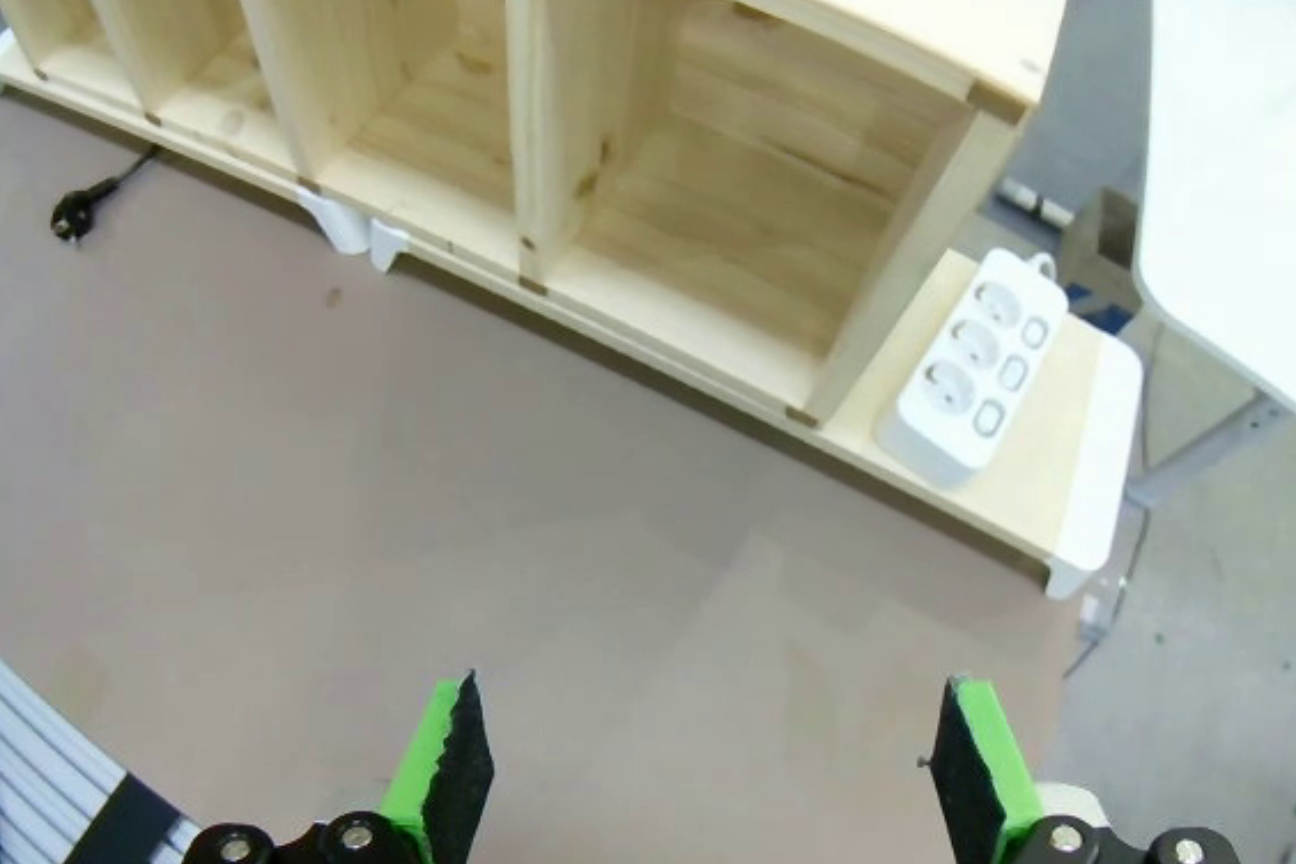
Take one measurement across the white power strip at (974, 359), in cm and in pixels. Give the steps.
Real size ≈ 7.0 cm
Edges: (937, 335), (1026, 393)
Apparent size = √((1026 − 937)² + (393 − 335)²) = 106 px
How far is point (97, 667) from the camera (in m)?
0.448
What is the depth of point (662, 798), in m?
0.476
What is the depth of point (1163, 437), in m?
1.711
